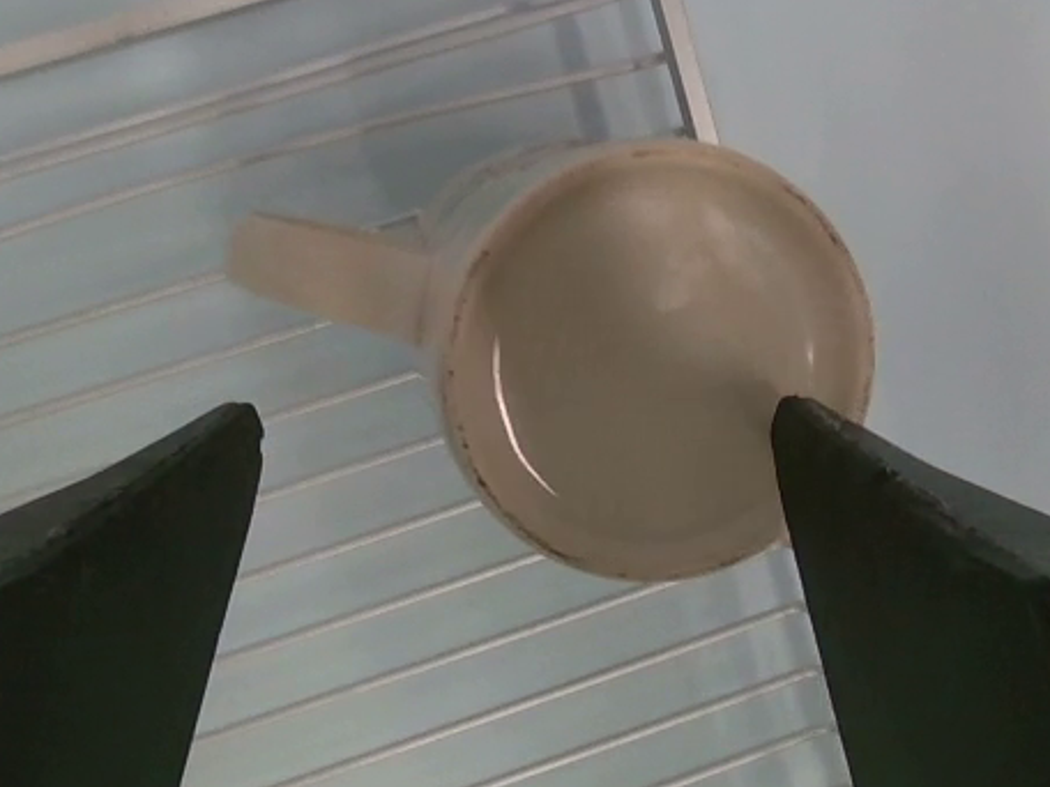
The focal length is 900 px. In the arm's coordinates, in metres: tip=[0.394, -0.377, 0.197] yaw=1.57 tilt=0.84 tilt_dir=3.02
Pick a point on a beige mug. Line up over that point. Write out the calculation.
Beige mug: pixel (618, 304)
Spot straight below the gripper: (514, 419)
Offset right in the image ≈ 0.017 m
Offset up in the image ≈ 0.019 m
Image right, in the arm's axes = (cos(yaw), sin(yaw)) = (cos(1.57), sin(1.57)) = (0.001, 1.000)
Image up, in the arm's axes = (-sin(yaw), cos(yaw)) = (-1.000, 0.001)
Move = offset right · image right + offset up · image up = 0.017 · (0.001, 1.000) + 0.019 · (-1.000, 0.001) = (-0.019, 0.017) m
Target = tip + move = (0.394, -0.377) + (-0.019, 0.017) = (0.375, -0.360) m
Length of the move = √((-0.019)² + 0.017²) = 0.025 m
Already lined up (within 0.02 m)? 0.025 ≥ 0.02, so no
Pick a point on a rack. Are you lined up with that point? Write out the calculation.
Rack: pixel (8, 307)
Spot straight below the gripper: (514, 419)
Offset right in the image ≈ -0.154 m
Offset up in the image ≈ 0.013 m
Image right, in the arm's axes = (cos(yaw), sin(yaw)) = (cos(1.57), sin(1.57)) = (0.001, 1.000)
Image up, in the arm's axes = (-sin(yaw), cos(yaw)) = (-1.000, 0.001)
Move = offset right · image right + offset up · image up = -0.154 · (0.001, 1.000) + 0.013 · (-1.000, 0.001) = (-0.013, -0.154) m
Target = tip + move = (0.394, -0.377) + (-0.013, -0.154) = (0.381, -0.531) m
Length of the move = √((-0.013)² + (-0.154)²) = 0.155 m
Lined up (within 0.02 m)? 0.155 ≥ 0.02, so no
